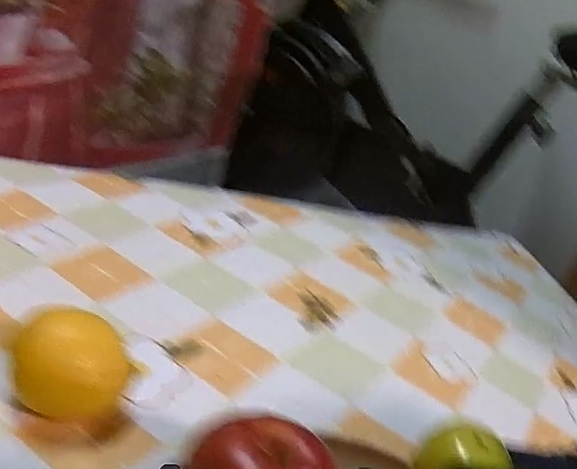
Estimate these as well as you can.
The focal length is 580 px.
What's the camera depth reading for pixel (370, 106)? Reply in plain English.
In camera coordinates, pixel (370, 106) has a depth of 1.40 meters.
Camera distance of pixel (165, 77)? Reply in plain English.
The distance between the lens and pixel (165, 77) is 1.20 meters.
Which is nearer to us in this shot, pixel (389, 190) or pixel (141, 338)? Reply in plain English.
Pixel (389, 190) and pixel (141, 338) differ in depth, and the closer of them is pixel (141, 338).
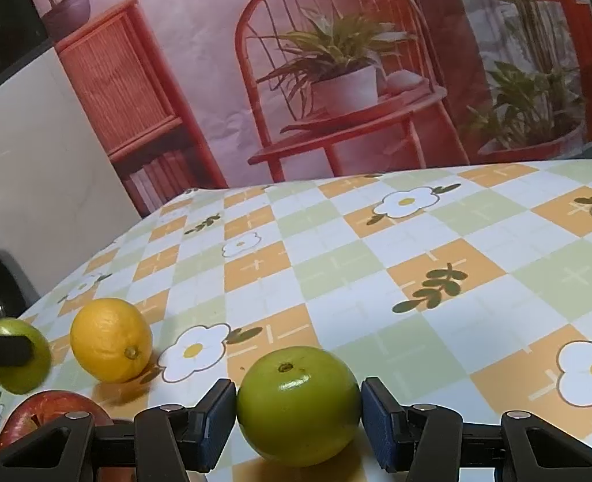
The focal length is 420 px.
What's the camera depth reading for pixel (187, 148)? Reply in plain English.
In camera coordinates, pixel (187, 148) has a depth of 0.89 meters.
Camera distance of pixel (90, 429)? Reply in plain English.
The distance between the lens and pixel (90, 429) is 0.08 meters.
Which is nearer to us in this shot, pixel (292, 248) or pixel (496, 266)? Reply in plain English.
Pixel (292, 248) and pixel (496, 266) differ in depth, and the closer of them is pixel (496, 266).
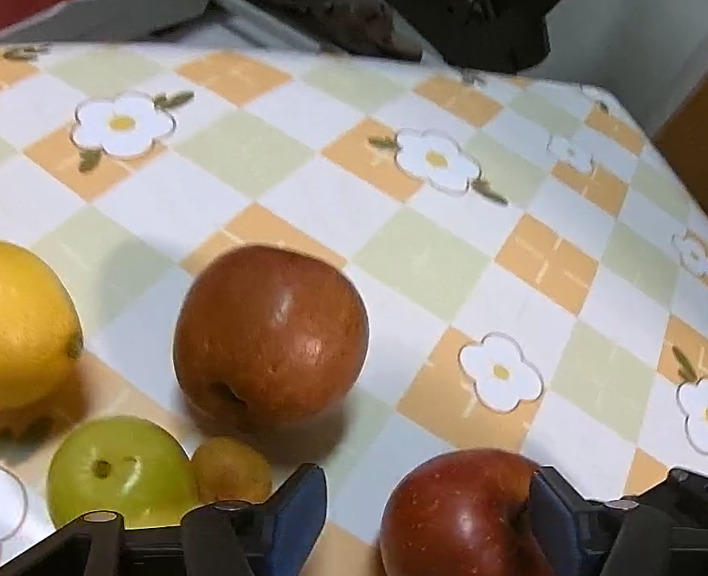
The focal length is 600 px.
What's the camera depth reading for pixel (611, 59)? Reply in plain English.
In camera coordinates, pixel (611, 59) has a depth of 1.20 meters.
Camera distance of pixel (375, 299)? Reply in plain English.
The distance between the lens and pixel (375, 299) is 0.31 meters.
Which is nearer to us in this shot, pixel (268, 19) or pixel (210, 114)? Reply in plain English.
Pixel (268, 19) and pixel (210, 114) differ in depth, and the closer of them is pixel (210, 114).
